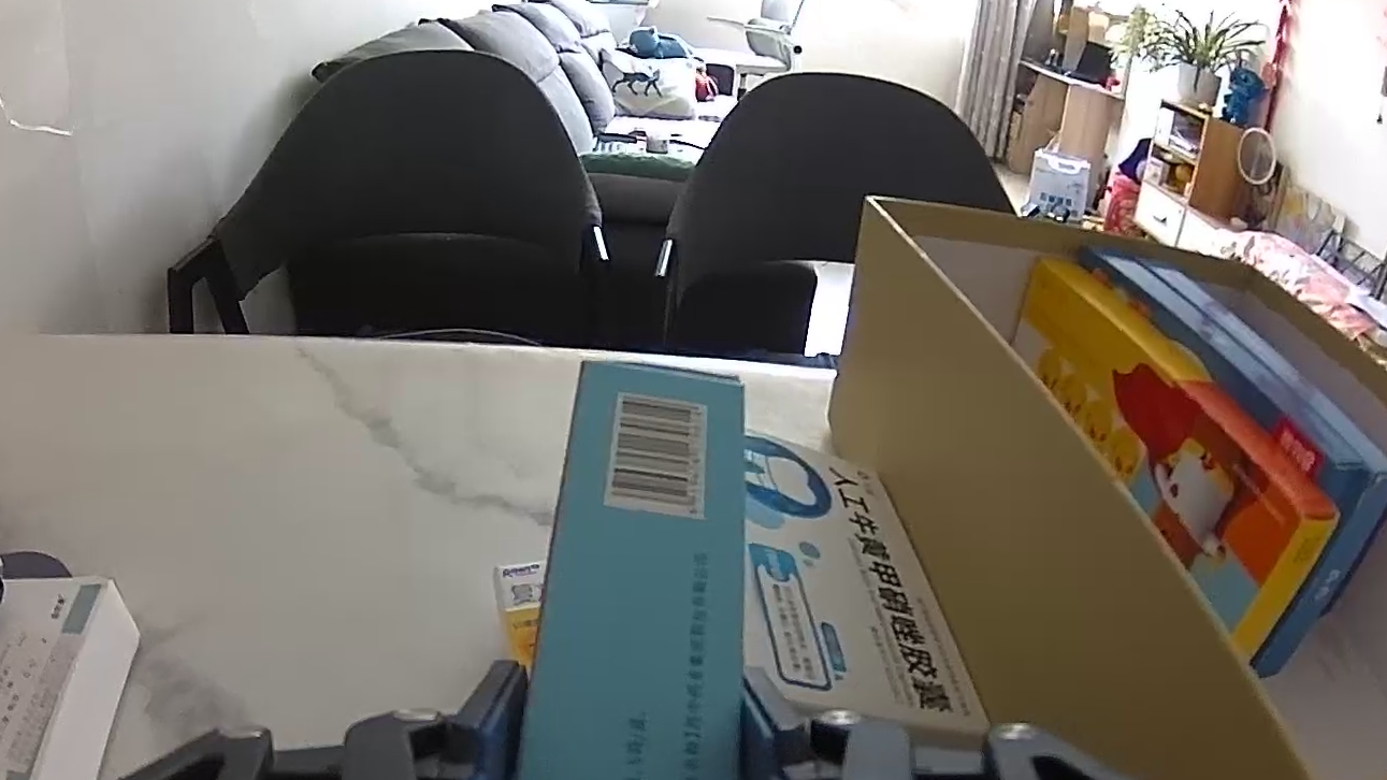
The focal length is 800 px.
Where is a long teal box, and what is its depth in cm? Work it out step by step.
Pixel: (640, 583)
Edge pixels: (539, 629), (742, 636)
Size in the image = sqrt((742 - 539)^2 + (636 - 629)^2) = 203 px
True size ≈ 3.6 cm
Distance from the camera = focal length * true size / size in the image = 800 * 3.6 / 203 = 14.2 cm
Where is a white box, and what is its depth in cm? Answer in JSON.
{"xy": [12, 712], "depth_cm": 18.0}
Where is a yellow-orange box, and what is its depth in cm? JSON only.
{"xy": [1183, 497], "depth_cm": 23.7}
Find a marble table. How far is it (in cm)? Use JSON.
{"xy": [280, 465], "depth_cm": 33.5}
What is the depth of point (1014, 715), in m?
0.190
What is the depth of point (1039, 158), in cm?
303.2
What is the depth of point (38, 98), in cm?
52.1
